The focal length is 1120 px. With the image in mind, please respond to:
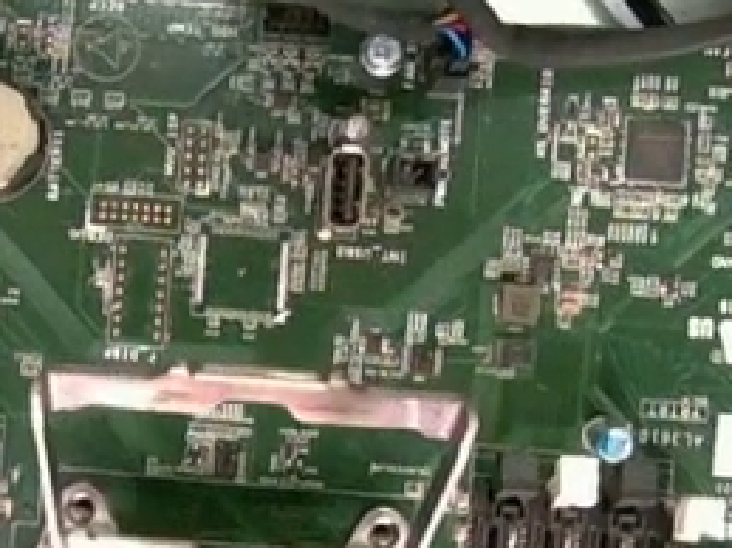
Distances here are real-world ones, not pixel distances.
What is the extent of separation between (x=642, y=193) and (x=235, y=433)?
0.286 ft

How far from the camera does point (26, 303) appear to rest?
0.656 ft

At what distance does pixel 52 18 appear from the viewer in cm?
20.4

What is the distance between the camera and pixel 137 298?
203 millimetres

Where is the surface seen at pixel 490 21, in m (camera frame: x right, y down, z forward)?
(0.019, -0.041, 0.188)

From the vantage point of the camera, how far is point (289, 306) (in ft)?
0.68

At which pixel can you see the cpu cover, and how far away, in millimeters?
[255, 399], 204 millimeters

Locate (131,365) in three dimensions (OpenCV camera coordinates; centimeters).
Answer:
(-4.3, 1.7, 20.2)

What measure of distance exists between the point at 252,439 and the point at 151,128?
6.0 centimetres

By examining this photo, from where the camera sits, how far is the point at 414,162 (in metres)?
0.20

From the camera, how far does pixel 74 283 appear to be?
0.20m

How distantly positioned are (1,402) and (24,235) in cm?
3.1

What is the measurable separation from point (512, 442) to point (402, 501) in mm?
23

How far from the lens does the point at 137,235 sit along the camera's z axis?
0.20 metres

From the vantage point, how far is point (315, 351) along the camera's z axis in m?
0.21
